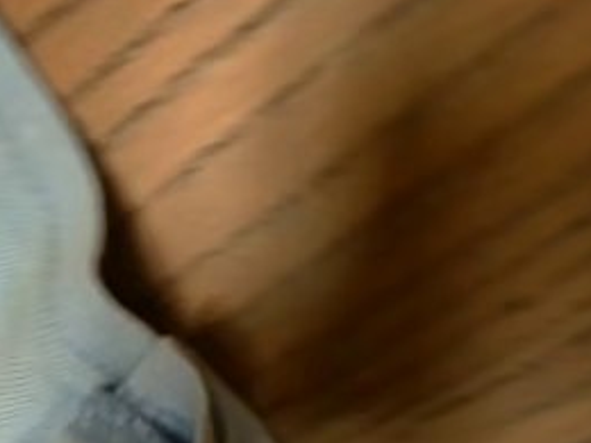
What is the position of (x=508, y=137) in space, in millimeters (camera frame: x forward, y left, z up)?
(103, -28, 11)

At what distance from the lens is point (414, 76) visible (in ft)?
0.338

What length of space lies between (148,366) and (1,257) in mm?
28

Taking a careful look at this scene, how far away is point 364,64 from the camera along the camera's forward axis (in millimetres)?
103

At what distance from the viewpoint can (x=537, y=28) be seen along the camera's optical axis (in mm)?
101

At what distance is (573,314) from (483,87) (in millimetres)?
34

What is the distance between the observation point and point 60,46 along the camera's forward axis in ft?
0.345

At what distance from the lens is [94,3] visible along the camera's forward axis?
0.104 metres

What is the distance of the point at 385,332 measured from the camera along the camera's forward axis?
0.108m

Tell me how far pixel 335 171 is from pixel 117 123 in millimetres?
32

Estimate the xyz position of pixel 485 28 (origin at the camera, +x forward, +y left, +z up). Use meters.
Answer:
(0.102, -0.025, 0.025)

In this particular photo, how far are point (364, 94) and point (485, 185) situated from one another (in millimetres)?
20

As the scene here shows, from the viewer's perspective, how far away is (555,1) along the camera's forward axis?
0.330 feet

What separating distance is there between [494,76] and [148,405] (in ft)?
0.222

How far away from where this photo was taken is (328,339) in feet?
0.356

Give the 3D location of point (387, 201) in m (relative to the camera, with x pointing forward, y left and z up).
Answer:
(0.105, -0.012, 0.003)

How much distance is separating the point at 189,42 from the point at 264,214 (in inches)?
1.05

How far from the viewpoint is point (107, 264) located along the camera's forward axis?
0.109 metres
